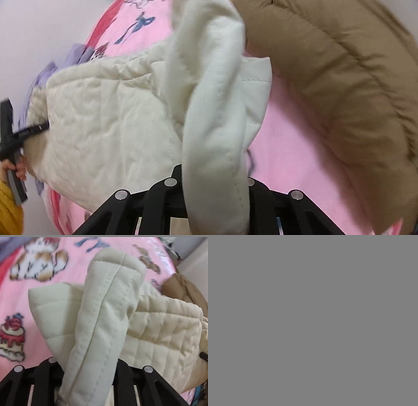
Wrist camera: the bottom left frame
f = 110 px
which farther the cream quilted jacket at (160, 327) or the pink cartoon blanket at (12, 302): The pink cartoon blanket
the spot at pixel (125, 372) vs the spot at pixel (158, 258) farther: The spot at pixel (158, 258)
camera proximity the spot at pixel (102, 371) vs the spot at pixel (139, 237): The spot at pixel (102, 371)
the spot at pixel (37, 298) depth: 8.4 centimeters
